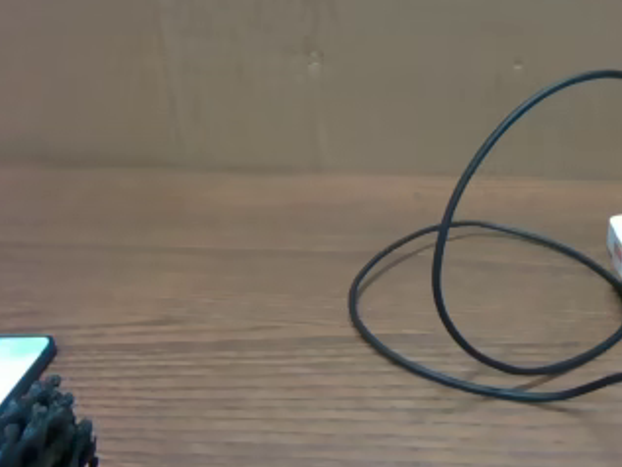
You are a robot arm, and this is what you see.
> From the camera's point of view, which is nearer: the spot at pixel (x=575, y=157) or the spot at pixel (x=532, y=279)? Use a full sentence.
Comparing how far the spot at pixel (x=575, y=157) and the spot at pixel (x=532, y=279) are from the camera, the nearer is the spot at pixel (x=532, y=279).
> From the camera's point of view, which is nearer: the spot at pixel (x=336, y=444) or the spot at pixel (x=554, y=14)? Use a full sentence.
Comparing how far the spot at pixel (x=336, y=444) and the spot at pixel (x=554, y=14) are from the camera, the nearer is the spot at pixel (x=336, y=444).
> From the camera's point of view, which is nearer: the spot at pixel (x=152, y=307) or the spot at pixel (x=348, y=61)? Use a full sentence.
Comparing how far the spot at pixel (x=152, y=307) and the spot at pixel (x=348, y=61) are from the camera, the nearer is the spot at pixel (x=152, y=307).
